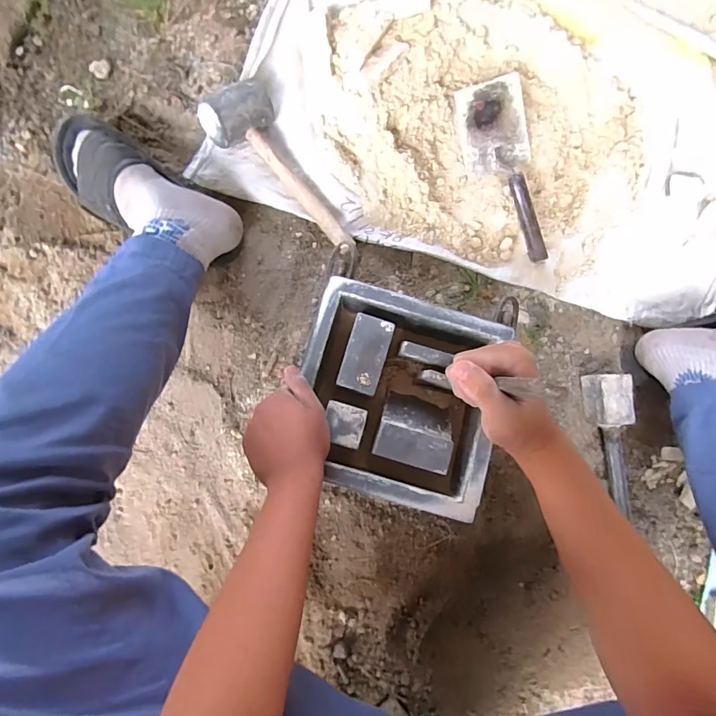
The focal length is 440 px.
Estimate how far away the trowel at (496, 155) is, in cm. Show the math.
Edge pixels: (502, 75), (532, 262)
True size ≈ 29.4 cm
Apparent size = √((532 − 502)² + (262 − 75)²) = 189 px
Depth = focal length × true size ÷ apparent size = 440 × 29.4 ÷ 189 = 68.4 cm
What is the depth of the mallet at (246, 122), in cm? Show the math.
Edge pixels: (239, 81), (335, 247)
True size ≈ 27.9 cm
Apparent size = √((335 − 239)² + (247 − 81)²) = 192 px
Depth = focal length × true size ÷ apparent size = 440 × 27.9 ÷ 192 = 63.9 cm
